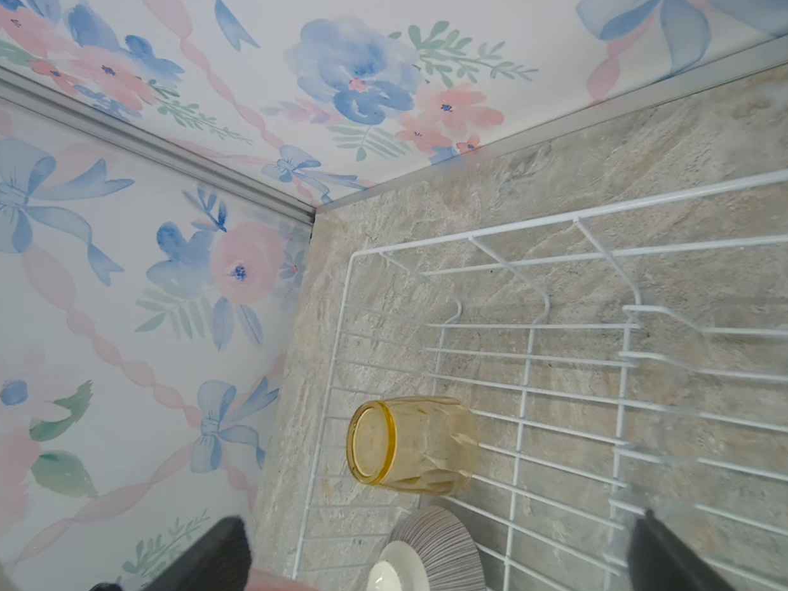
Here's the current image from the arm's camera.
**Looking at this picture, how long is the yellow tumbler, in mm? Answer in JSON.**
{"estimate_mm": 116}

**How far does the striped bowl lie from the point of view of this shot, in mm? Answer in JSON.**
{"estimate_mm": 333}

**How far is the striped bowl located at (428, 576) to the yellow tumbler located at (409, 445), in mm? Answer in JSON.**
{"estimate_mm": 96}

